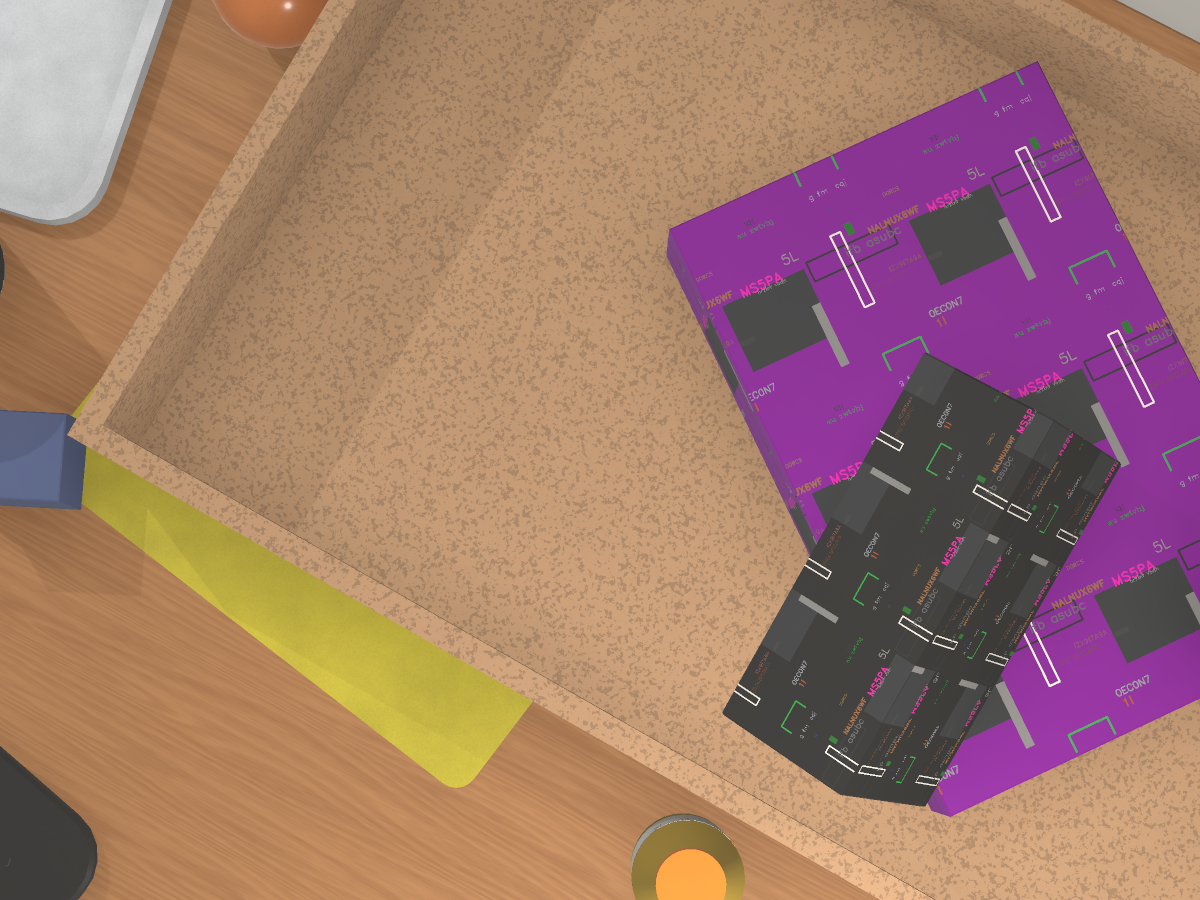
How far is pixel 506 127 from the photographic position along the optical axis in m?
1.032

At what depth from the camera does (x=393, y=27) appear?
3.407ft

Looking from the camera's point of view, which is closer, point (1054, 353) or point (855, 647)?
point (855, 647)

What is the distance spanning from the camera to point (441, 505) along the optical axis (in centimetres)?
100.9

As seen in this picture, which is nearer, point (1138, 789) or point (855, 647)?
point (855, 647)

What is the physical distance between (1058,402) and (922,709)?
0.168m

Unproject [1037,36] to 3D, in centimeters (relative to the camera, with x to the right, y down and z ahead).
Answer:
(20.7, -19.6, 98.4)

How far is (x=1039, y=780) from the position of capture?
0.990 metres

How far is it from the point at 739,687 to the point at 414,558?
19.5 centimetres

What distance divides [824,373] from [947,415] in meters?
0.102

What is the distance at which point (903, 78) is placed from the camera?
1033 mm

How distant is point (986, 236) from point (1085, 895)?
1.030 feet

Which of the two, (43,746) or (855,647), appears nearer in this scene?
(855,647)

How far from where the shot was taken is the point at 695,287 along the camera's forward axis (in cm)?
96.8

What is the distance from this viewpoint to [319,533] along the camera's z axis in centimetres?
100.7

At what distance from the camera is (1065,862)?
98.5cm

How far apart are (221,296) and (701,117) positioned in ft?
0.826

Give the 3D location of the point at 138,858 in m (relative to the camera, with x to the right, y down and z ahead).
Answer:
(-0.220, 0.195, 0.992)

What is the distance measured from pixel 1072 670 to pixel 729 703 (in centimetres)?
16.5

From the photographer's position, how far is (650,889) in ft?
2.962

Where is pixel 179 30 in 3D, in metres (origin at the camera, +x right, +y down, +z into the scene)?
(-0.211, -0.210, 1.043)
